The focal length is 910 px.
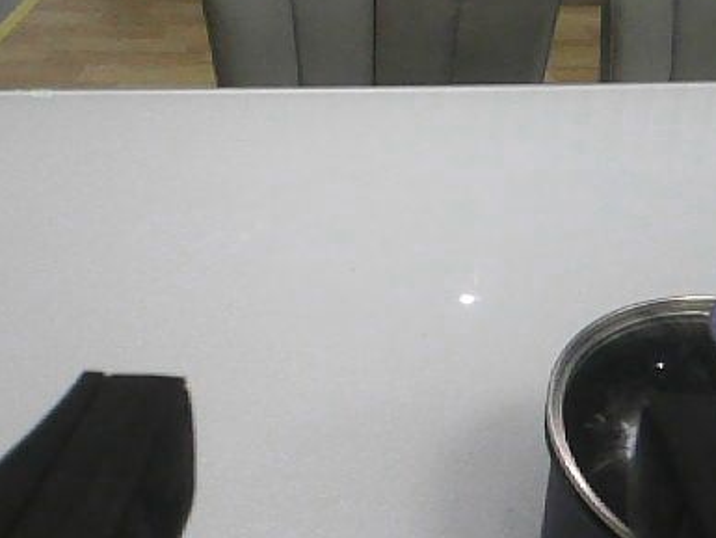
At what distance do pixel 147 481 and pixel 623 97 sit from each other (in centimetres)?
80.9

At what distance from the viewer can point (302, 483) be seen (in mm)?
462

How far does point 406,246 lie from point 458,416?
0.569ft

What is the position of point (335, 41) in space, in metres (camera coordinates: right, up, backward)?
(-0.032, 0.327, -1.307)

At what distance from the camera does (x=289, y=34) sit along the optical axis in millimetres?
1274

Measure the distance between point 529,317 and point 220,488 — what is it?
219mm

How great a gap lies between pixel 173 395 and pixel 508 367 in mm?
437

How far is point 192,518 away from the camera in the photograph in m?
0.45

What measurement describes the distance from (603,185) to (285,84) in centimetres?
69.0

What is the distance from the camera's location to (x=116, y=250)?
2.098 feet

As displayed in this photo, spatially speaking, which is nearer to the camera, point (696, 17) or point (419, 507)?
point (419, 507)

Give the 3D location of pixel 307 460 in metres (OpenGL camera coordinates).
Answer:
(-0.025, -0.098, -0.474)

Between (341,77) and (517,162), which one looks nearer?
(517,162)

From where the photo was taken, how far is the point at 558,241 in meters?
0.64

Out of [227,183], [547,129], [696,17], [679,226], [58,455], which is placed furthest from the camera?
[696,17]

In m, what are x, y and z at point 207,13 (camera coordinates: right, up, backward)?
(-0.197, 0.334, -1.200)

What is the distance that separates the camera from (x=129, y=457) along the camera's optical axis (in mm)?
95

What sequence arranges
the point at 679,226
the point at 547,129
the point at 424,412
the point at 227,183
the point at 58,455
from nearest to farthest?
the point at 58,455 < the point at 424,412 < the point at 679,226 < the point at 227,183 < the point at 547,129

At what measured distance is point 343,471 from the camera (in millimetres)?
467

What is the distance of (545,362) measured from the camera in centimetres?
53.1

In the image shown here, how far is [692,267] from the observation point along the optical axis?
0.61 m

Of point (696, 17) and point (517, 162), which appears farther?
point (696, 17)
